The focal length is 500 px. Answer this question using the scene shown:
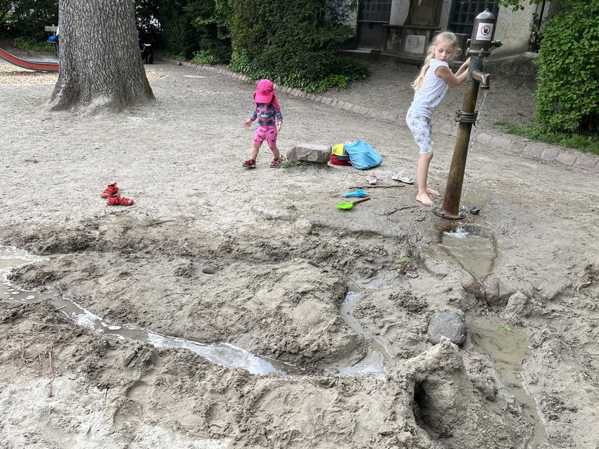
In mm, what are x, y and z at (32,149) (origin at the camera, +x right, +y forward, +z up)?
(-3538, 6585, 994)

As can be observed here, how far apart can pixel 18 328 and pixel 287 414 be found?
1730 mm

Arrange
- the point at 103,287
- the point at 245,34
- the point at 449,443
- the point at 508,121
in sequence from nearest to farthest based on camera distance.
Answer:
the point at 449,443
the point at 103,287
the point at 508,121
the point at 245,34

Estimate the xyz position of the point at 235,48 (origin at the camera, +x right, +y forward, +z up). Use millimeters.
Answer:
(-1909, 14909, 5251)

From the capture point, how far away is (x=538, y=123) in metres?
8.46

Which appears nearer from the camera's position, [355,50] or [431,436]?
[431,436]

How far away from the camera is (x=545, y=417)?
2.53 meters

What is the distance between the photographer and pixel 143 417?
234cm

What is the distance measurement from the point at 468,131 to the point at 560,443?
2.72 m

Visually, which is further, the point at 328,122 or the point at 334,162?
the point at 328,122

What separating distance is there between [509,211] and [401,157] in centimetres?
226

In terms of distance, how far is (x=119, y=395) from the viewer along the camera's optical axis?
8.02 feet

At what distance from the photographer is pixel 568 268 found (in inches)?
146

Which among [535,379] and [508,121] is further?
[508,121]

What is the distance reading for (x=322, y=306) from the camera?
3.16 m

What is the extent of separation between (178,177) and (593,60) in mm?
6209

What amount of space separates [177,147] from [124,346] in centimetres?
456

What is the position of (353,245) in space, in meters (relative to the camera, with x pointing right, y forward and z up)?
(0.43, 4.06, -0.17)

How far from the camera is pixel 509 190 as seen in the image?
553 centimetres

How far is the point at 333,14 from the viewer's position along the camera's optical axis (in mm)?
13383

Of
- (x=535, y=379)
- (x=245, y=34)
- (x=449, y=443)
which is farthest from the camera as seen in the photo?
(x=245, y=34)

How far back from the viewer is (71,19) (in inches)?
335

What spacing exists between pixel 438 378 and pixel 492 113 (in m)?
8.34
